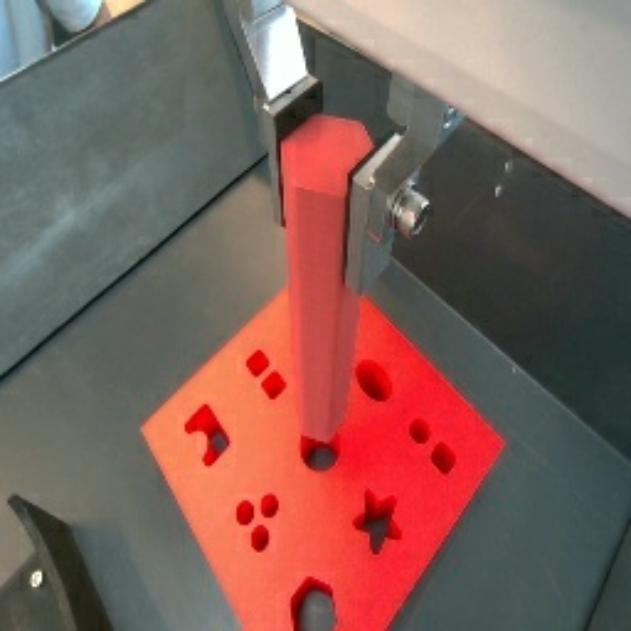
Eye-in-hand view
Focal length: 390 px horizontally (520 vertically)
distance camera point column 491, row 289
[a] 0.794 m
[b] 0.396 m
b
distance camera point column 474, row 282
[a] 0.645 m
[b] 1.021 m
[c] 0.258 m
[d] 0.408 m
d
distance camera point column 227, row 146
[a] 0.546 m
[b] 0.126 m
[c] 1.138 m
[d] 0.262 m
a
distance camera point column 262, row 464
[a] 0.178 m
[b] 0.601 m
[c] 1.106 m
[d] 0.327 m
d
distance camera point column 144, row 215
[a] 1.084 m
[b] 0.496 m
b
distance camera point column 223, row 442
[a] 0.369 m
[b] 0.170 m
a
